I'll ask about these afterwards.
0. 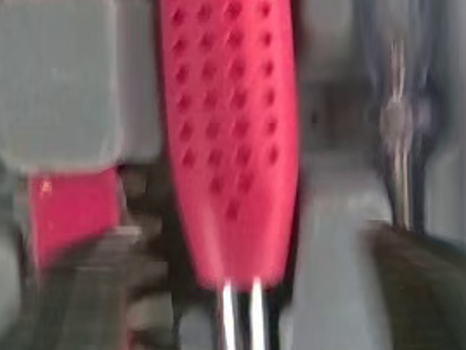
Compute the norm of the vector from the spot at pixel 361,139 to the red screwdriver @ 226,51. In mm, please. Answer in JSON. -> {"estimate_mm": 29}
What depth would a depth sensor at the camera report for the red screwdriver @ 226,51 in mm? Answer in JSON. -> {"estimate_mm": 111}
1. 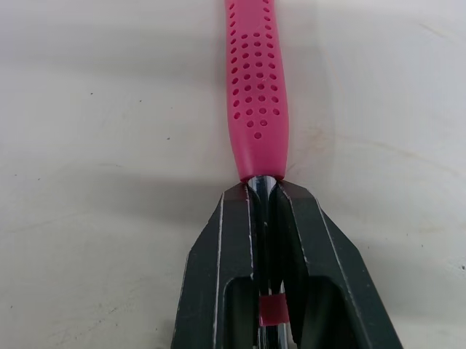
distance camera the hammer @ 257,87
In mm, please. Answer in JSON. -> {"estimate_mm": 100}
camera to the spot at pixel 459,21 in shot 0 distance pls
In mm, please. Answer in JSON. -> {"estimate_mm": 115}
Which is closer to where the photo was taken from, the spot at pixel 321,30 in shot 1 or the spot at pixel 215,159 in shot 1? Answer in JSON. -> {"estimate": "spot at pixel 215,159 in shot 1"}
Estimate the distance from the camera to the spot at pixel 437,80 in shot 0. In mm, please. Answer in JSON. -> {"estimate_mm": 118}
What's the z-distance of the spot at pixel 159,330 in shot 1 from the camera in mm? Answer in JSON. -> {"estimate_mm": 88}
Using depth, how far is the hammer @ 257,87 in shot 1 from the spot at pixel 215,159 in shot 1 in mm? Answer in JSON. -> {"estimate_mm": 30}
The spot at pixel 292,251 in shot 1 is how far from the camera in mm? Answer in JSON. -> {"estimate_mm": 64}
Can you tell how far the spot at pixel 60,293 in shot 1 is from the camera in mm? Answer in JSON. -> {"estimate_mm": 91}
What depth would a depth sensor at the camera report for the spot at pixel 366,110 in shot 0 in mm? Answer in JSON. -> {"estimate_mm": 121}
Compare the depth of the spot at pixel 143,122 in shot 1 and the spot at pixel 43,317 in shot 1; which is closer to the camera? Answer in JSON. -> {"estimate": "spot at pixel 43,317 in shot 1"}
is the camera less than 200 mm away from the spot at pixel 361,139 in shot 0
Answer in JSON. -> {"estimate": true}
